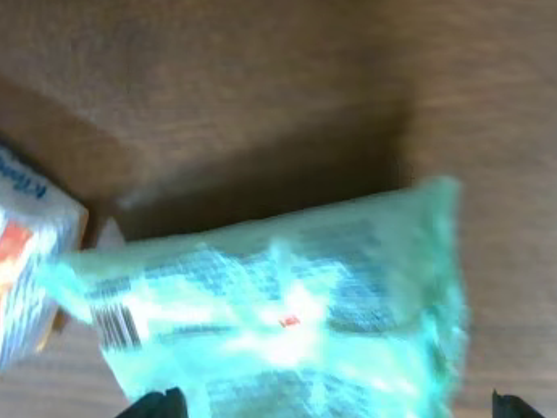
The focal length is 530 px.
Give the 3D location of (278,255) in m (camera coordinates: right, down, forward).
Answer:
(0.000, 0.011, 0.119)

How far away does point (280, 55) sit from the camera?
13.1 cm

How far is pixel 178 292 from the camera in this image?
134mm

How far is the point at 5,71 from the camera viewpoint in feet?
0.544

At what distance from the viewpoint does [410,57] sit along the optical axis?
0.119 m

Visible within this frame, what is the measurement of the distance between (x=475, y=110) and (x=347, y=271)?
4.7 centimetres

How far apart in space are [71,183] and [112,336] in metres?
0.055

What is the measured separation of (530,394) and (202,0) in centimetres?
13.9

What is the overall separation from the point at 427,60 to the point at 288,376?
0.083 m

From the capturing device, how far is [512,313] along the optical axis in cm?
13.5

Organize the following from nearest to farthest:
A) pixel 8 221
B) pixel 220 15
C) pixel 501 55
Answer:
pixel 501 55 < pixel 220 15 < pixel 8 221

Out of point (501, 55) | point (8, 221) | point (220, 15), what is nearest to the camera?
point (501, 55)

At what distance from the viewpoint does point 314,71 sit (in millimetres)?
129

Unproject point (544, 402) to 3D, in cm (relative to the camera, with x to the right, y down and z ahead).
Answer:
(7.7, 5.6, 14.3)

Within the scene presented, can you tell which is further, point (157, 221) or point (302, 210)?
point (157, 221)

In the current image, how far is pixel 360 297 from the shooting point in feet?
0.373

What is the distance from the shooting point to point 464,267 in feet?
0.442

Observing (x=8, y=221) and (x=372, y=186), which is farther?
(x=8, y=221)

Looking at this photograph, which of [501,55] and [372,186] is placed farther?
[372,186]

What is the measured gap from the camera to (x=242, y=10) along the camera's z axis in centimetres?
13.0

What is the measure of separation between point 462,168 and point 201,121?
0.071 meters

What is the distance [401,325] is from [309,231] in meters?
0.029

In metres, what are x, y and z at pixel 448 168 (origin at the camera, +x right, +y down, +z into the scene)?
(0.042, -0.010, 0.126)
